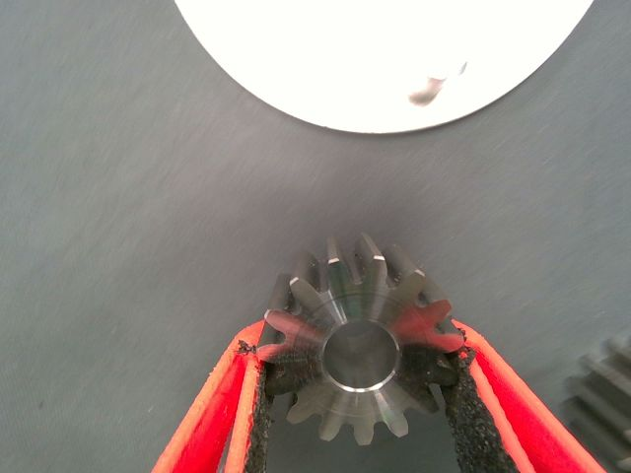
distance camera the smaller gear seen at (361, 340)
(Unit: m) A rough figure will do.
I'd say 0.08 m.
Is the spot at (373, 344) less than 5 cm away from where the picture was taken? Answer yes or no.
no
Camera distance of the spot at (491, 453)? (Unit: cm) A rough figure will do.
About 7 cm from the camera.
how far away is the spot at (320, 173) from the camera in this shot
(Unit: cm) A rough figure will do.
Approximately 13 cm.
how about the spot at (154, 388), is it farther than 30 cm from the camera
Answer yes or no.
no
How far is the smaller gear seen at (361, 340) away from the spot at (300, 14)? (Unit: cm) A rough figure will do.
Roughly 10 cm in a straight line.
